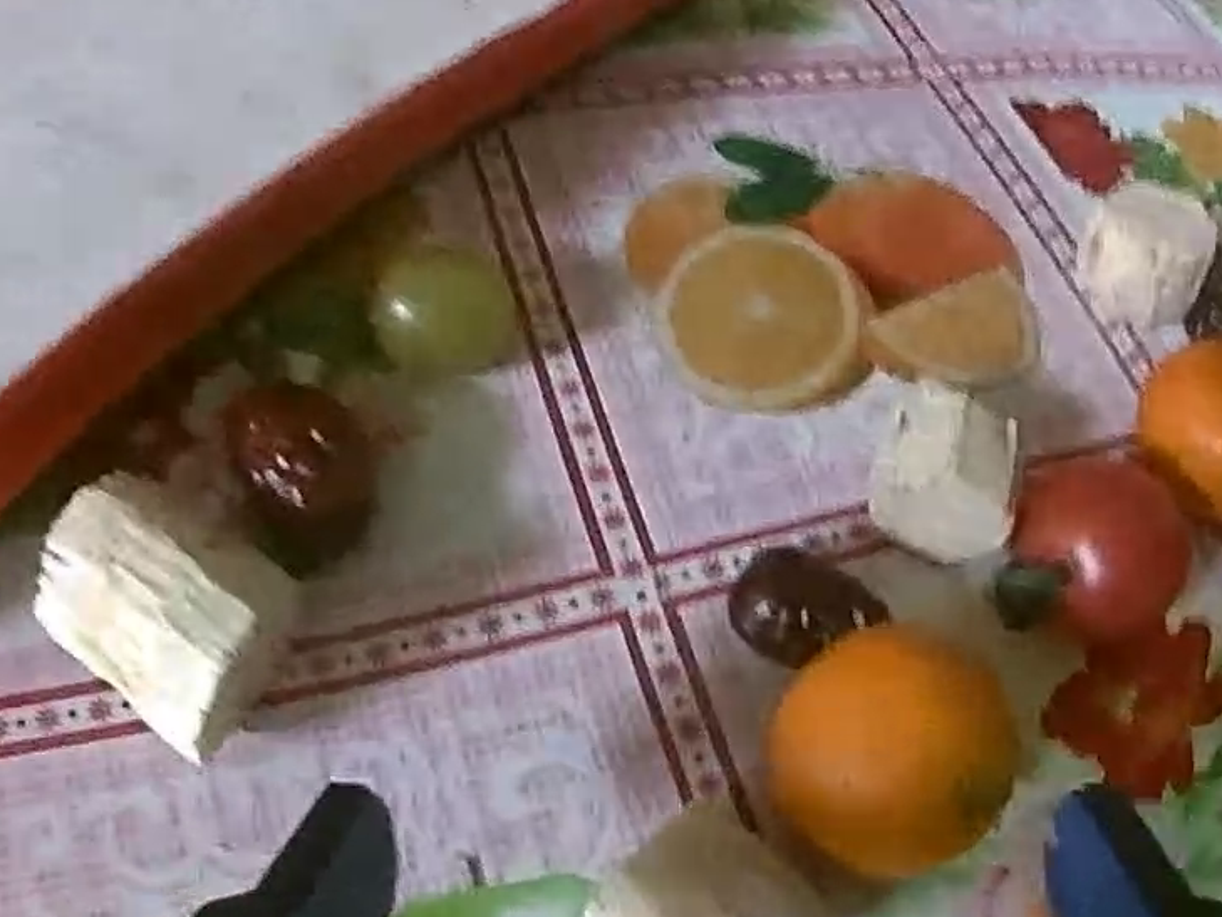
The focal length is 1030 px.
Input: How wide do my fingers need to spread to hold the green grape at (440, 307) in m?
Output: 0.025
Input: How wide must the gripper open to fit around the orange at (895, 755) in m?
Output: 0.034
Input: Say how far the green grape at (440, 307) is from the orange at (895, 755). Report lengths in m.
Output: 0.103
